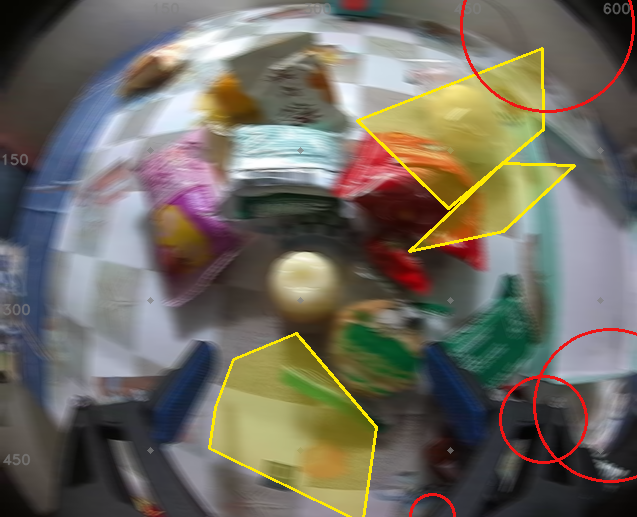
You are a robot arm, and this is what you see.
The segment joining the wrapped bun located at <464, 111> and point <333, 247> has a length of 13.1 centimeters.
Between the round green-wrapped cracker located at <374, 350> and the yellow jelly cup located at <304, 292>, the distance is 4.4 centimeters.
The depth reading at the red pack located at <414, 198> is 11.0 centimeters.
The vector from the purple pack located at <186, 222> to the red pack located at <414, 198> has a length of 11.4 centimeters.
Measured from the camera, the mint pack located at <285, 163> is 11.0 centimeters away.
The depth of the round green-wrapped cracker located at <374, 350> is 10.9 centimeters.
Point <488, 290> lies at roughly 13.1 centimeters from the camera.
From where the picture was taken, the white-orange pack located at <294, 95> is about 12.5 centimeters away.
